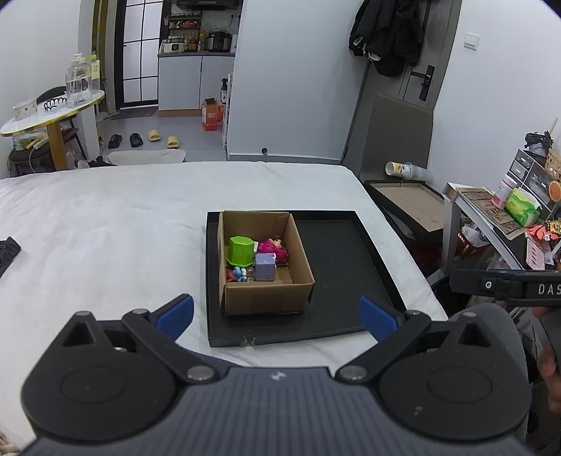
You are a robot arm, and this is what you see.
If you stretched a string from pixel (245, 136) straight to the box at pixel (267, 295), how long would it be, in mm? About 1690 millimetres
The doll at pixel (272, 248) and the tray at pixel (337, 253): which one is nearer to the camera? The doll
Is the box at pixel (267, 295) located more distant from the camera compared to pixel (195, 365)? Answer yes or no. Yes
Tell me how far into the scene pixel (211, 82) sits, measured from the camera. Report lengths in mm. About 2464 millimetres
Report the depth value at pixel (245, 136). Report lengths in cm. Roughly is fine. About 188 centimetres
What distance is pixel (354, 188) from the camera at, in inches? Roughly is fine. About 36 inches
